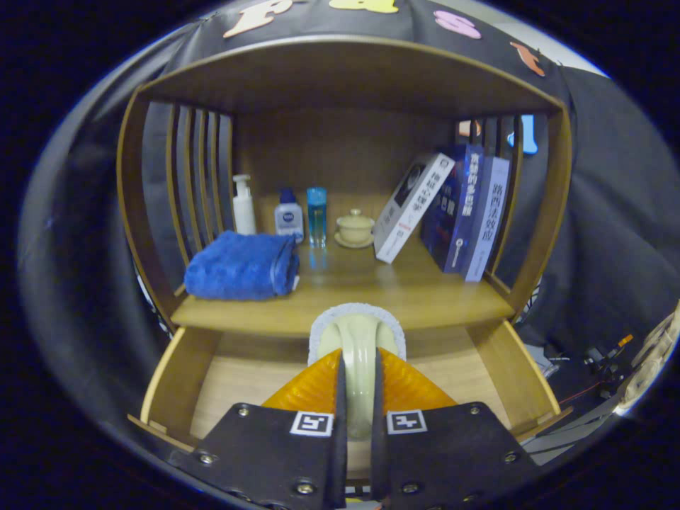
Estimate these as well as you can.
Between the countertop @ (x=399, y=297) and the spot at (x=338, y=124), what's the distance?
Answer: approximately 17.5 inches
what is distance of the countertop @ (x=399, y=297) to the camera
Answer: approximately 13.4 inches
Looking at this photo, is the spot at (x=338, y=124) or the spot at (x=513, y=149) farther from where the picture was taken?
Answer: the spot at (x=338, y=124)
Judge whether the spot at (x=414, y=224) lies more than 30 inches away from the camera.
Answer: nope
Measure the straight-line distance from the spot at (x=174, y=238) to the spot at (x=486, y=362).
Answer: approximately 33.1 inches
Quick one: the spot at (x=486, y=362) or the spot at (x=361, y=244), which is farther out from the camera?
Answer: the spot at (x=361, y=244)
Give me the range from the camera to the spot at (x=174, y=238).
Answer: approximately 22.3 inches
